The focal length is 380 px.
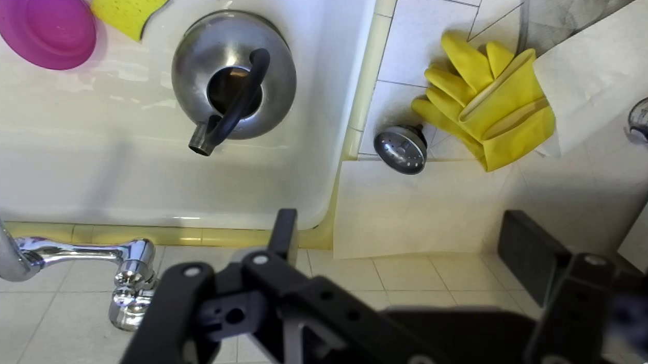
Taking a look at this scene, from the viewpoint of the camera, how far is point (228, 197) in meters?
0.63

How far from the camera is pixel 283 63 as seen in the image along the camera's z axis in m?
0.57

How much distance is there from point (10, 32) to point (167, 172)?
0.28 meters

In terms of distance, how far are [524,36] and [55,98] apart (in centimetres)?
69.7

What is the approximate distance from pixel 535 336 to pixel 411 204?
1.823ft

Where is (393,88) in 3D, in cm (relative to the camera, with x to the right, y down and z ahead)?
(9.4, -12.8, 51.3)

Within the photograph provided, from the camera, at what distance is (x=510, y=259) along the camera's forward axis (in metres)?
0.15

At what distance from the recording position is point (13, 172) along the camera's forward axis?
1.925ft

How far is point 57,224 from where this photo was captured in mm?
565

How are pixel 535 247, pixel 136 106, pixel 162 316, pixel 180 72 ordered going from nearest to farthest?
1. pixel 162 316
2. pixel 535 247
3. pixel 180 72
4. pixel 136 106

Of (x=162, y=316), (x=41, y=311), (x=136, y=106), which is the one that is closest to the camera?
(x=162, y=316)

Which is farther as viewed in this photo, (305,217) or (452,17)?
(305,217)

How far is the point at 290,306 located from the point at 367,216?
0.53m

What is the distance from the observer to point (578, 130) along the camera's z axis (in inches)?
20.51

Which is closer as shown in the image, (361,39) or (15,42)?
(361,39)

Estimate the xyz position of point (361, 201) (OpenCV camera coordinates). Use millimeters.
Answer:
(60, 31, 600)

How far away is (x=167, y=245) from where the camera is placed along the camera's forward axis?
0.58 meters

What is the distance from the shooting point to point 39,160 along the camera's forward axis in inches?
23.94

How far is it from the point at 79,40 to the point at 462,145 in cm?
59.7

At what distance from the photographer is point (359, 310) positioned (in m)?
0.09

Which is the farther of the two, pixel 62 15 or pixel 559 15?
pixel 62 15

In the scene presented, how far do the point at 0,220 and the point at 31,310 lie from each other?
19.8 cm

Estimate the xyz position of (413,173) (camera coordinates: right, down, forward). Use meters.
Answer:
(0.127, -0.011, 0.537)
